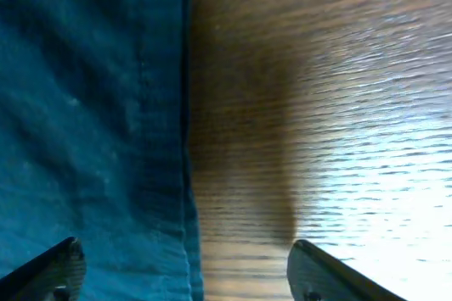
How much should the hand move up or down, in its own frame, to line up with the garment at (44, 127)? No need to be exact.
Looks like 4 cm up.
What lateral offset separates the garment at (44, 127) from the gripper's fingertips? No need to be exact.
About 5 cm left, I think.
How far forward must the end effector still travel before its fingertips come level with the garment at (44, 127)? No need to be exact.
About 2 cm.
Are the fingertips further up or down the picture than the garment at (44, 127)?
The fingertips are further down in the picture.
